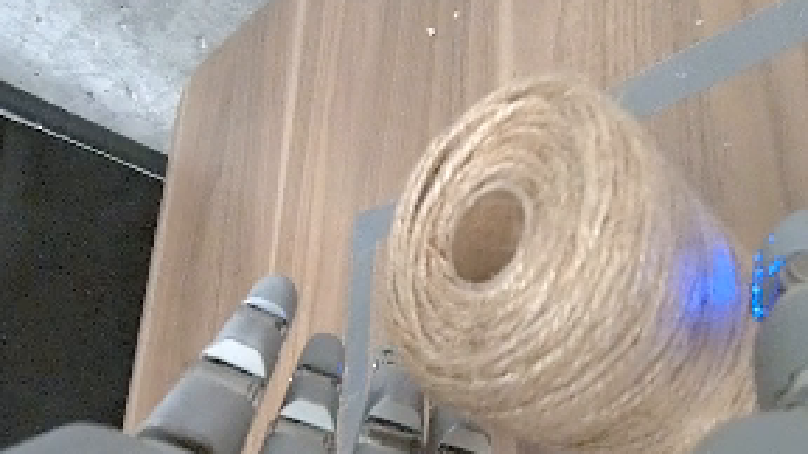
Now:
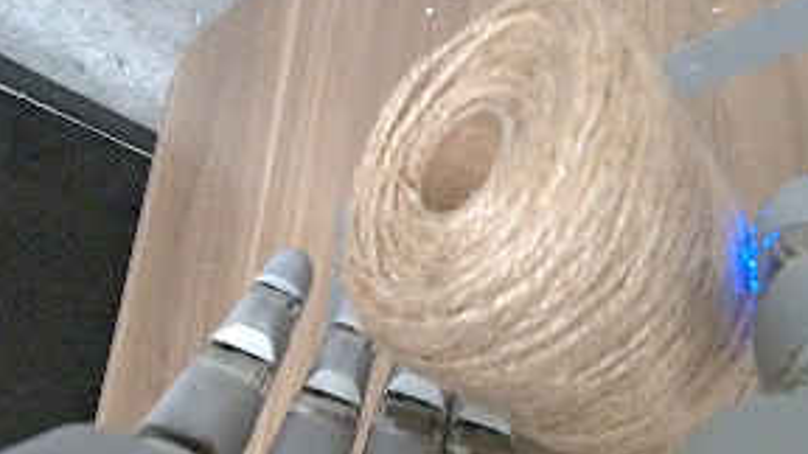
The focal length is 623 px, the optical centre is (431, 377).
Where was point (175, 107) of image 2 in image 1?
[184, 131]
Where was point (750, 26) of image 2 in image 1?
[730, 37]
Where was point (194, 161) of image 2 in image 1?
[207, 181]
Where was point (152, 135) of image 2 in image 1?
[162, 158]
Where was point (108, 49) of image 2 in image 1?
[116, 77]
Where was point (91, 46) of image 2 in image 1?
[100, 75]
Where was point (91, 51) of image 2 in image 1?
[100, 81]
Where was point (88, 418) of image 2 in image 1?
[114, 433]
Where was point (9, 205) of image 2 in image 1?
[32, 232]
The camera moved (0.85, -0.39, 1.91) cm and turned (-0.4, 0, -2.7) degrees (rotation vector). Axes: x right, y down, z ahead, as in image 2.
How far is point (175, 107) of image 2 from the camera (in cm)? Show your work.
In image 1: (184, 131)
Lens distortion: small, but non-square pixels can throw off triangulation
Depth ≈ 49.6 cm
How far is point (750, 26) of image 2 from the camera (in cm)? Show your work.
In image 1: (730, 37)
Lens distortion: small, but non-square pixels can throw off triangulation
Depth ≈ 19.4 cm
